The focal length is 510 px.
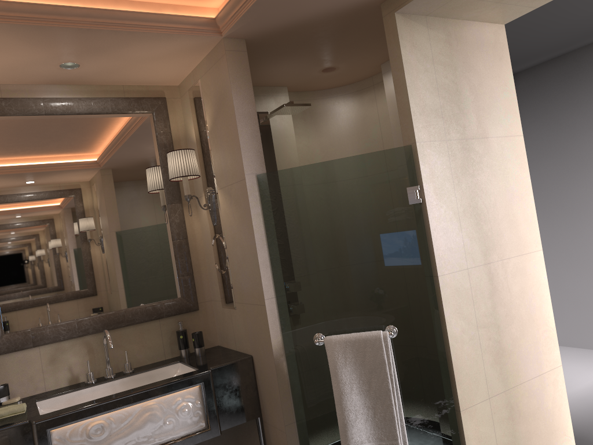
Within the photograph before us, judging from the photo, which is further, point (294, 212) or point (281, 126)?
point (294, 212)

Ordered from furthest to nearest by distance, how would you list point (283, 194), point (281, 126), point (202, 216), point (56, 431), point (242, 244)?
point (283, 194)
point (281, 126)
point (202, 216)
point (242, 244)
point (56, 431)

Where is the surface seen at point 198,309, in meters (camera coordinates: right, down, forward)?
(-0.59, 0.53, 3.13)

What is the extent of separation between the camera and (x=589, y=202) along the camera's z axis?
450cm

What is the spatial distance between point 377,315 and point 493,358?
3033 millimetres

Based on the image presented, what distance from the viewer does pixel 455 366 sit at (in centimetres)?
239

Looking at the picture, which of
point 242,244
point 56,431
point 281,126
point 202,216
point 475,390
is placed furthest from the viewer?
point 281,126

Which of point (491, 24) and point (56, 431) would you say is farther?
point (491, 24)

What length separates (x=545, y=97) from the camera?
15.5 ft

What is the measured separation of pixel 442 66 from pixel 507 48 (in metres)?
0.54

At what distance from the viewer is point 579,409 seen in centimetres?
345

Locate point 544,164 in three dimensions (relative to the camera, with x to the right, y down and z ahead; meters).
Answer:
(2.32, -0.54, 4.82)

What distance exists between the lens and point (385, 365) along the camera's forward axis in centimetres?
238

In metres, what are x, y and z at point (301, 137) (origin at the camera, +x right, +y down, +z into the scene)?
(0.04, -0.63, 3.78)

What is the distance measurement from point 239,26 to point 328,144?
151 centimetres

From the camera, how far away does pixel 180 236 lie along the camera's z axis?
3.10m

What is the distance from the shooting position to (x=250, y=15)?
2377mm

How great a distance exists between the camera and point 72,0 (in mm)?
2234

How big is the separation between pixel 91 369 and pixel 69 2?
6.10 ft

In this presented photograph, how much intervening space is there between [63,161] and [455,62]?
215 cm

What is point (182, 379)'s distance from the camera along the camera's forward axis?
8.25ft

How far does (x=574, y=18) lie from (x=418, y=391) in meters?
3.68

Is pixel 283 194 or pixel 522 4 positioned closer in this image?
pixel 522 4
